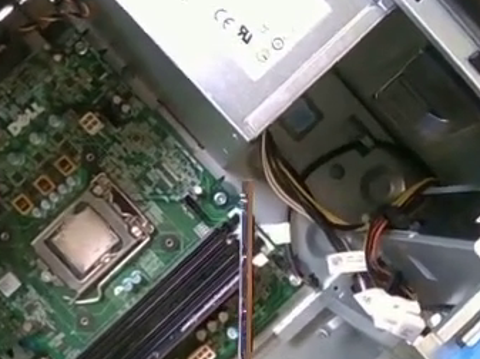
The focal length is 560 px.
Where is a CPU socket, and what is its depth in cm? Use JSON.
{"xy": [101, 230], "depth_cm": 36.0}
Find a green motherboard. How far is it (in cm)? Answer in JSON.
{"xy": [44, 215], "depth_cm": 36.2}
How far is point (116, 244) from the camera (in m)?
0.36
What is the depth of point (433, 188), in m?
0.33
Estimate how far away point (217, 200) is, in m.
0.36
